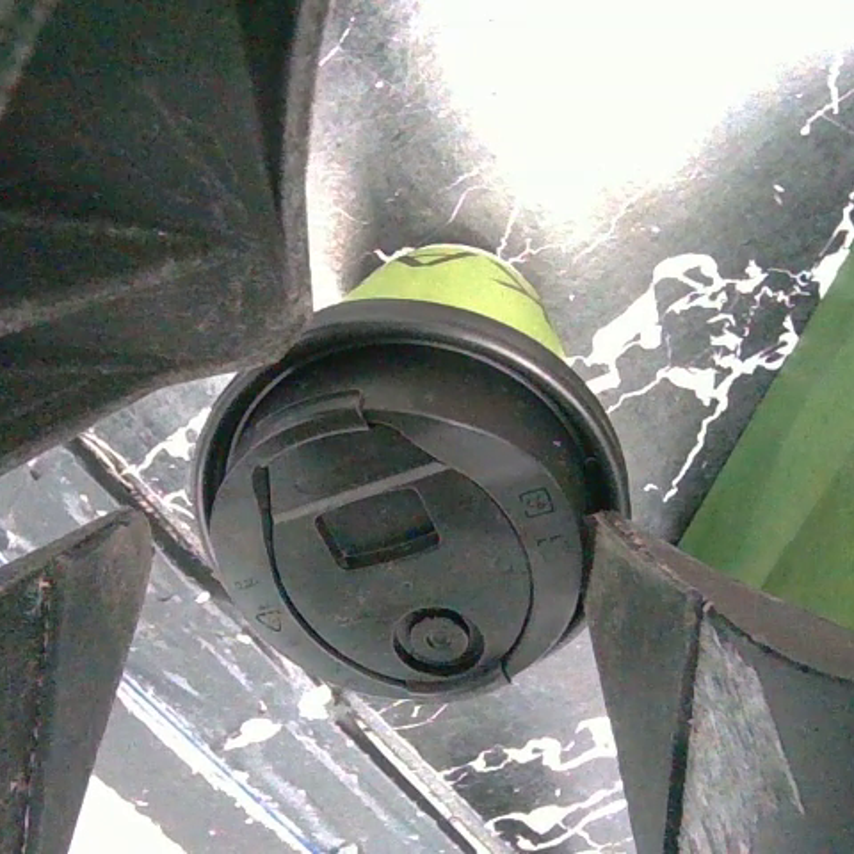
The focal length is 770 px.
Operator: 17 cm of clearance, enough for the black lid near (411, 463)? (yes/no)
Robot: yes
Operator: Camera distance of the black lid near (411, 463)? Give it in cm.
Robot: 13.2 cm
